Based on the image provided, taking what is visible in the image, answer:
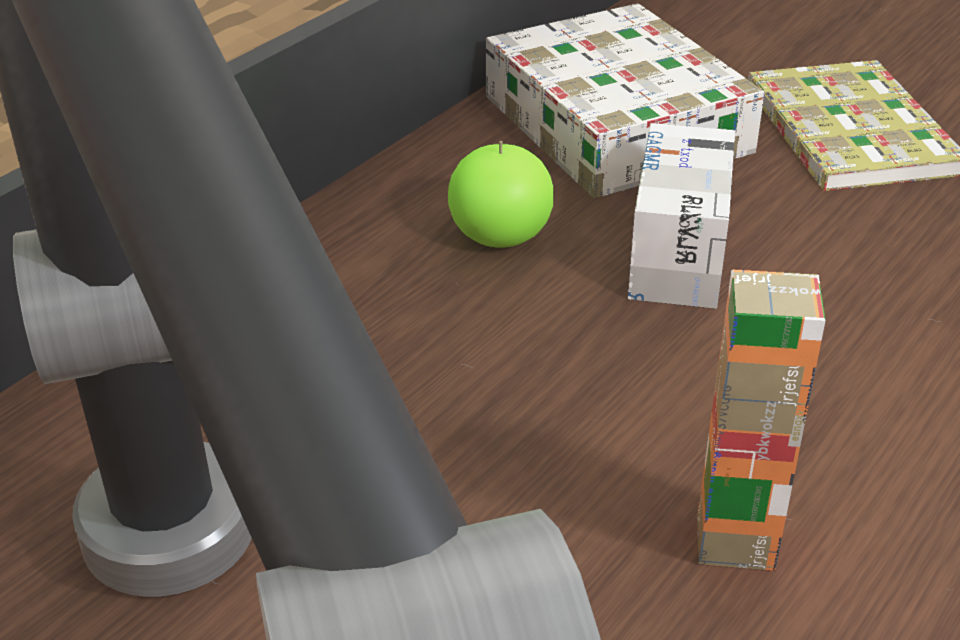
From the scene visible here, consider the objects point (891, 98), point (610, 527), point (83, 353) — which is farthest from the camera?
point (891, 98)

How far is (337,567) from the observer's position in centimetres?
35.7

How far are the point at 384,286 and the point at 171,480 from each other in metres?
0.30

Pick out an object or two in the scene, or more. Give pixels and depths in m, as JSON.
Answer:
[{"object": "book", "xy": [855, 125], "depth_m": 1.136}]

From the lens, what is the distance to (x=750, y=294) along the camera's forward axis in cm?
65.2

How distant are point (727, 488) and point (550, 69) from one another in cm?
52.6

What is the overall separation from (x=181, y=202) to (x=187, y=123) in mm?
30

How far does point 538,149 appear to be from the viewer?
1.14 metres

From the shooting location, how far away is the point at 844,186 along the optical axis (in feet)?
3.56

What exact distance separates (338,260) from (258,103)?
13.6cm

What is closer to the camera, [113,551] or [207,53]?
[207,53]

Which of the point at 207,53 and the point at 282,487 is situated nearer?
the point at 282,487

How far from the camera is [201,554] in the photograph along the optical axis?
2.385ft

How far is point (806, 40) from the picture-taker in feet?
4.29

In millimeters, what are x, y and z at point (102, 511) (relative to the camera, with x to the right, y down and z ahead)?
(-221, 112, 746)

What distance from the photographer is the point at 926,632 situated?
2.346ft

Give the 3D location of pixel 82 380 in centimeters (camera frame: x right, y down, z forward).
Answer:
(-21.0, 3.2, 67.2)

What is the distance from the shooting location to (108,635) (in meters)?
0.72
